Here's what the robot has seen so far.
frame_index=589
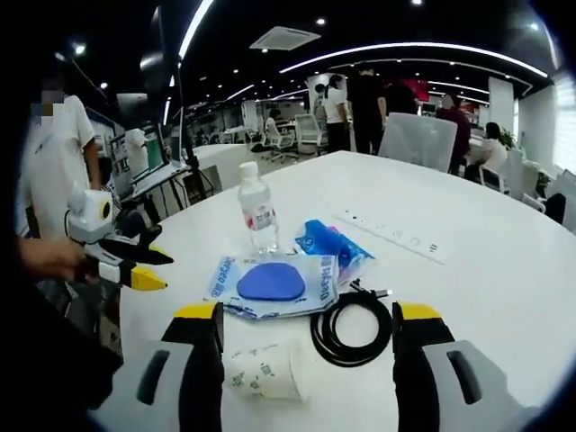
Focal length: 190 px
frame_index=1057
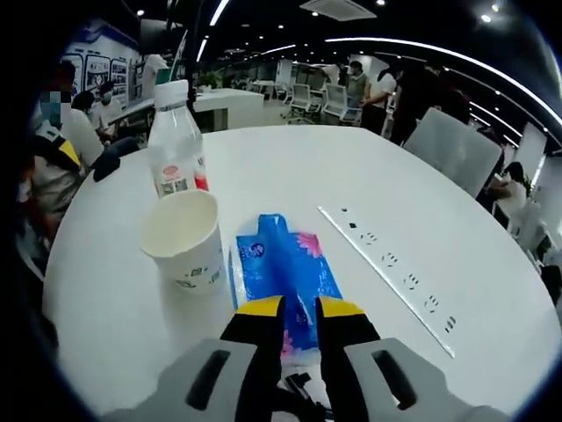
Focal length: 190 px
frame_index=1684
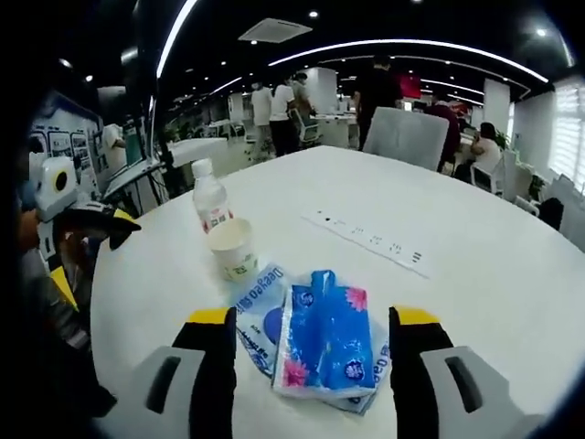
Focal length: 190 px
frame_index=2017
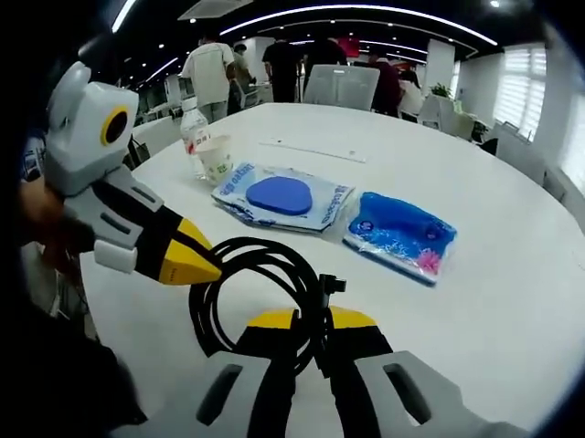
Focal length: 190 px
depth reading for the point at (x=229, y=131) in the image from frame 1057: 557mm
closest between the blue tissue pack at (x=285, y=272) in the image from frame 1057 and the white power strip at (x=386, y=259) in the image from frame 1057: the blue tissue pack
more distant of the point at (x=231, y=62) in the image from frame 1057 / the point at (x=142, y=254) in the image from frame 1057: the point at (x=231, y=62) in the image from frame 1057
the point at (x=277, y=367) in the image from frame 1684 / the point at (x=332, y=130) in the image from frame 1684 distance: 3633mm
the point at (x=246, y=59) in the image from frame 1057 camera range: 3740mm
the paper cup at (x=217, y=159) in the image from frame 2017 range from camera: 311mm
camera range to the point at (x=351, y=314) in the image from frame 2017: 104mm
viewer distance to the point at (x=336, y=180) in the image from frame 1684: 617mm
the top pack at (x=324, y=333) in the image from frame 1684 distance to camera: 180mm
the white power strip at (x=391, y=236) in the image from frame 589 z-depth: 391mm
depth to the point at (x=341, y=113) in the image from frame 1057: 2665mm
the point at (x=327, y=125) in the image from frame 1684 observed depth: 3197mm
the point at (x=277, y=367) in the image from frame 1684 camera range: 161mm
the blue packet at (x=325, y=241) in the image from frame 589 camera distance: 359mm
